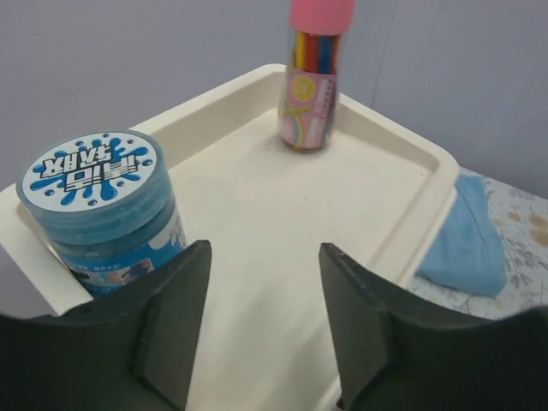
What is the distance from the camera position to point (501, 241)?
486 millimetres

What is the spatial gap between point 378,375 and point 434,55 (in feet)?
2.35

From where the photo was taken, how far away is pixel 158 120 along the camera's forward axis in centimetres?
25.1

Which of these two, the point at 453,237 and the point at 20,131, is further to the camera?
the point at 453,237

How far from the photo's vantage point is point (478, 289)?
0.46 metres

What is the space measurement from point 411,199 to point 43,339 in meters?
0.24

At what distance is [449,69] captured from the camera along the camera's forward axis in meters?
0.63

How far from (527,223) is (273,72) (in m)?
0.53

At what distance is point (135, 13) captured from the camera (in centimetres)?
26.4

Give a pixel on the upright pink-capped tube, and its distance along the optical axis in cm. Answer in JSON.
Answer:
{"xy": [312, 86], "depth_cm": 24.2}

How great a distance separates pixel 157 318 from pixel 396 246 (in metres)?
0.16

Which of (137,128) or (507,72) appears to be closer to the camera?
(137,128)

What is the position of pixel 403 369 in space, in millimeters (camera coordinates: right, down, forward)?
(25, 29, 61)

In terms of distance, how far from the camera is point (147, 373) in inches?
2.96

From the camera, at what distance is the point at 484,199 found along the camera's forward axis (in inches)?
22.98

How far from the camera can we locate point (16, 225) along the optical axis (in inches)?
6.93

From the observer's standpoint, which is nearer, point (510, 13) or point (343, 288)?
point (343, 288)

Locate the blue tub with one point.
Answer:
[95, 206]

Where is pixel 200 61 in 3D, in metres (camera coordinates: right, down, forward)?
(-0.067, -0.149, 0.338)
